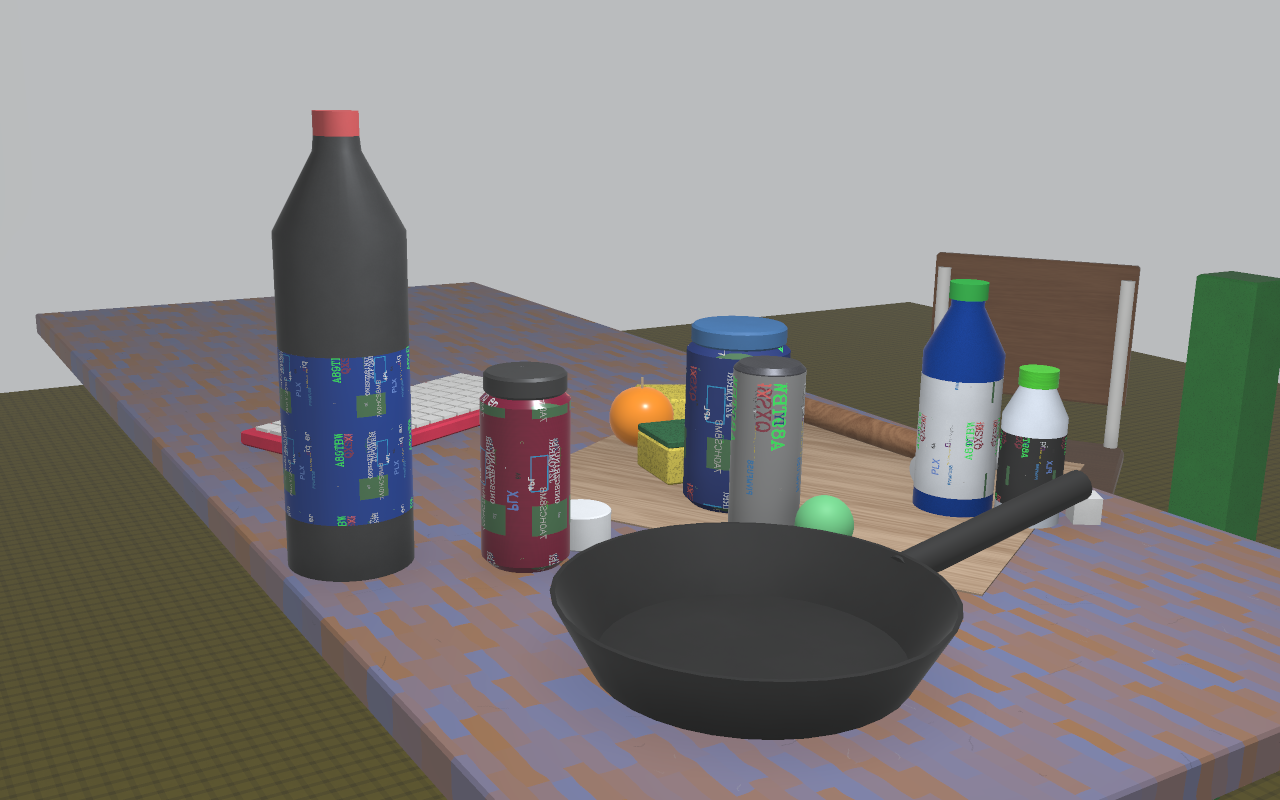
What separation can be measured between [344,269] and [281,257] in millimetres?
45

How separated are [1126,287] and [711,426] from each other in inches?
77.45

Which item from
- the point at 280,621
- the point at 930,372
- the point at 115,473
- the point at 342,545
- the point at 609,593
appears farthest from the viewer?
the point at 115,473

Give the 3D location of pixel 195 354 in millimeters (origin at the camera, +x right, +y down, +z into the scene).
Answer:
(-535, -55, 1577)

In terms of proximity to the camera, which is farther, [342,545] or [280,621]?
[280,621]

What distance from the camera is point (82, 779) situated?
2301mm

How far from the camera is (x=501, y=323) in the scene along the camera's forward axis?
180.6 cm

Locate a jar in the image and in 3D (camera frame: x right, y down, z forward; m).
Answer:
(525,466), at (-0.077, 0.045, 0.886)

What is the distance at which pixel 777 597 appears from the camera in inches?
34.10

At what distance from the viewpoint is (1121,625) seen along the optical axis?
0.842 metres

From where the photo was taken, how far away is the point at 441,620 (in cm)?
83.0

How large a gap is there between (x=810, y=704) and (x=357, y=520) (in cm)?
35.6

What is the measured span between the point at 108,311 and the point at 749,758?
4.759 ft

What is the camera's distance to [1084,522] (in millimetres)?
1031

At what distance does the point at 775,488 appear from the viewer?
3.127 feet

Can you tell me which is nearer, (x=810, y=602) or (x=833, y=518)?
(x=810, y=602)

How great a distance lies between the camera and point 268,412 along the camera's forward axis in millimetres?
1320

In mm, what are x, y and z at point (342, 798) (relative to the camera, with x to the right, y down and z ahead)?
(-512, 686, 2256)

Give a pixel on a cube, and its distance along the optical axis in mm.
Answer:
(1086, 511), 1029 mm
